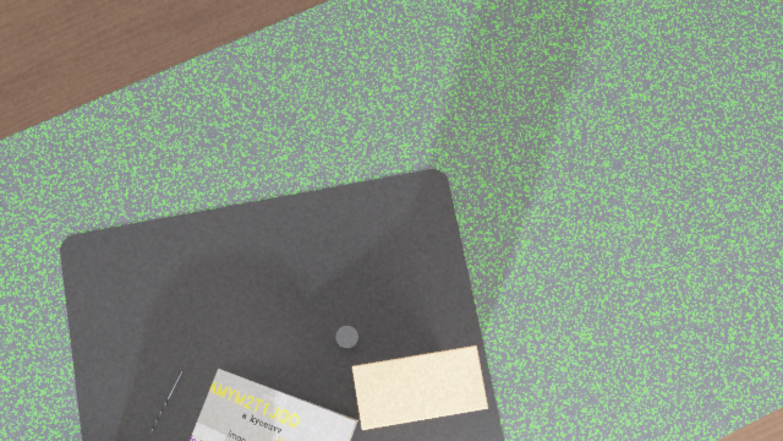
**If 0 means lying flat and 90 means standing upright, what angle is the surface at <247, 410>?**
40 deg

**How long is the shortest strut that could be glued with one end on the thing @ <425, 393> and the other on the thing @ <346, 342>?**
0.027 m

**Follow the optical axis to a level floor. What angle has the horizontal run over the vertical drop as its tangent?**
12 deg

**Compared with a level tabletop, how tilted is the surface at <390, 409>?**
0 deg

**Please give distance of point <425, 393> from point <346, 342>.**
0.198 m

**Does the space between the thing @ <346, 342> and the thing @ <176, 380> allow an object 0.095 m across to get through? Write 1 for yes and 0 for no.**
1

